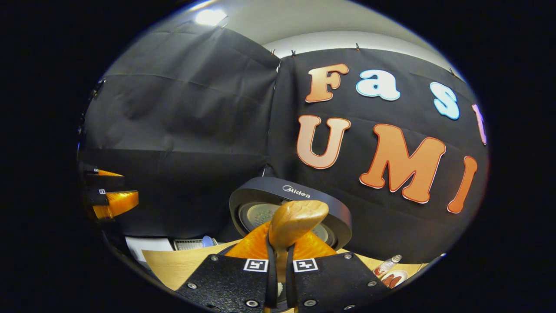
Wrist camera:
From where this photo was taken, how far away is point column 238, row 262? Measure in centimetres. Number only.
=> 6.2
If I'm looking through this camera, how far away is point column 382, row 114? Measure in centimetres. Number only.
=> 46.6
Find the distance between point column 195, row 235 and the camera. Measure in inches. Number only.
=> 33.4
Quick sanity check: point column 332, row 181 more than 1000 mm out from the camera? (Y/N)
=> N.
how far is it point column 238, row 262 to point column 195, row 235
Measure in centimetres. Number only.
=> 123.1
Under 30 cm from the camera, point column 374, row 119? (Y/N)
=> N.
